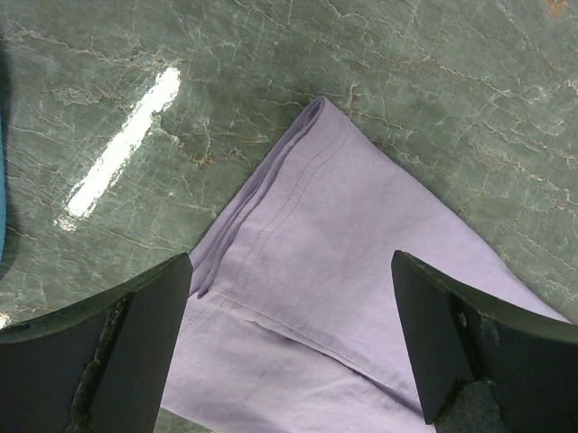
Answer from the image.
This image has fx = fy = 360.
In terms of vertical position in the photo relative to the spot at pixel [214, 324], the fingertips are further up.
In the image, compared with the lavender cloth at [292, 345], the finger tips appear higher.
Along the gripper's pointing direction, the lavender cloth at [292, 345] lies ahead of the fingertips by 0.5 inches.
